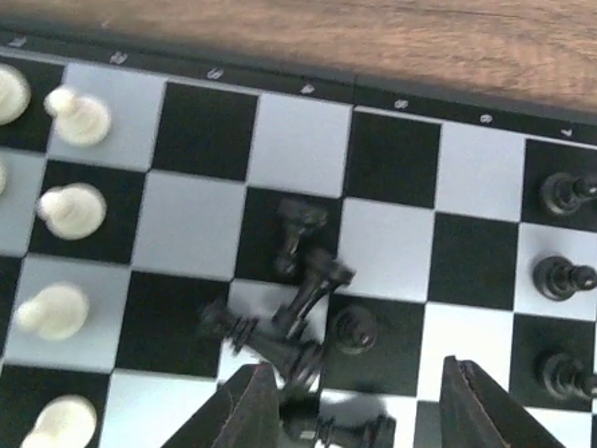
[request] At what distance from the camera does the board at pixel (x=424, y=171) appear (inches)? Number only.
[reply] 7.3
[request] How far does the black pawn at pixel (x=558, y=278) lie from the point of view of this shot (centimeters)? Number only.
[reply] 17.6
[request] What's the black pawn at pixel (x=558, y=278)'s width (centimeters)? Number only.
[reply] 1.4
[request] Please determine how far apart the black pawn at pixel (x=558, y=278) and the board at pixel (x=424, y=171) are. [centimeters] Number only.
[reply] 5.8
